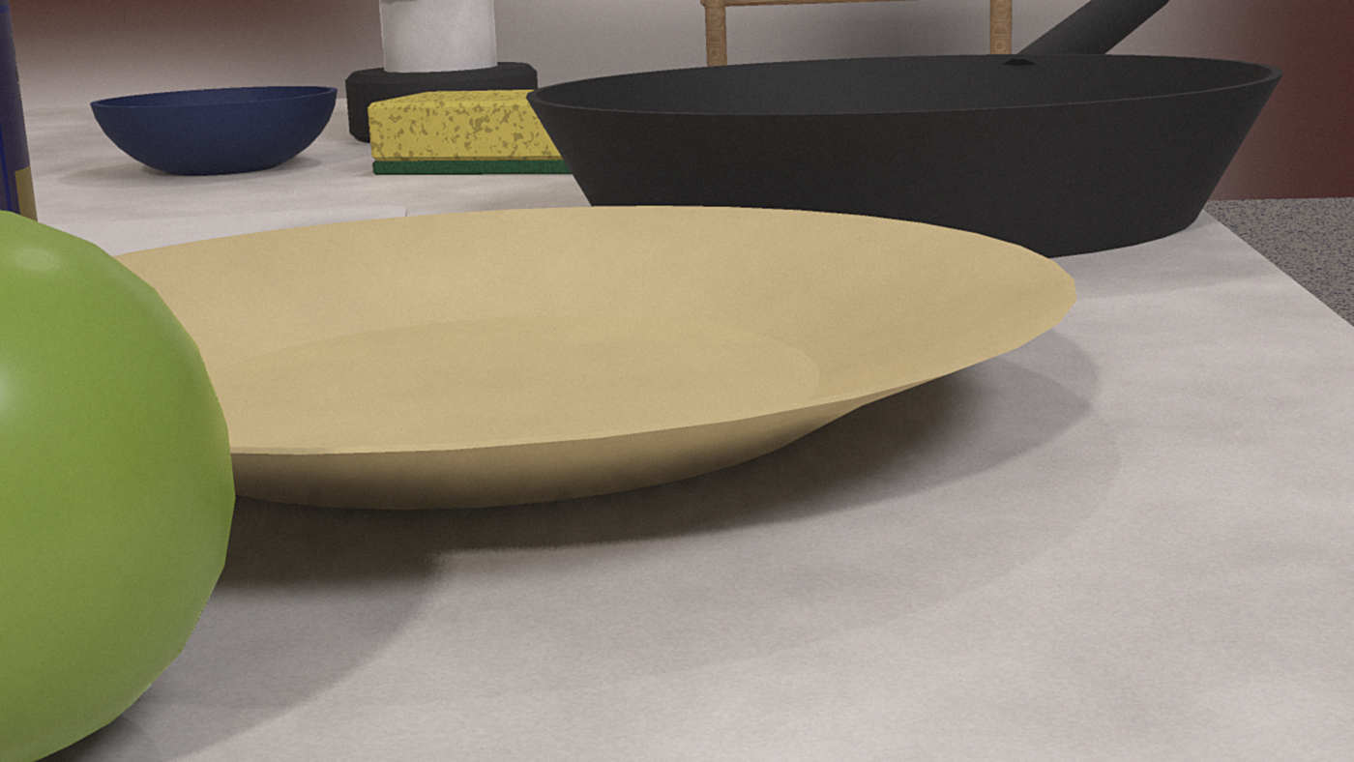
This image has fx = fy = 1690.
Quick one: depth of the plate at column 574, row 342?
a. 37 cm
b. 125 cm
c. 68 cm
a. 37 cm
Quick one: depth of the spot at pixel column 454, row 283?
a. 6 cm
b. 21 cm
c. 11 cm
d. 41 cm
d. 41 cm
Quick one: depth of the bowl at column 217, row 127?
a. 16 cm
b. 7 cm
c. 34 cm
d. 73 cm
d. 73 cm
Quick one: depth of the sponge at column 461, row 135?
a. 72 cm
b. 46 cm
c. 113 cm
a. 72 cm
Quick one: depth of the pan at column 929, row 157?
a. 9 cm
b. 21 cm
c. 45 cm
c. 45 cm
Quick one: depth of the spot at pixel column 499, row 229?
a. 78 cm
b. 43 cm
b. 43 cm
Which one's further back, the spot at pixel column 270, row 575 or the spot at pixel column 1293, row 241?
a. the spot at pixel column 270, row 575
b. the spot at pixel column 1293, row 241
b. the spot at pixel column 1293, row 241
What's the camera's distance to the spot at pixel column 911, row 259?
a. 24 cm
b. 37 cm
b. 37 cm
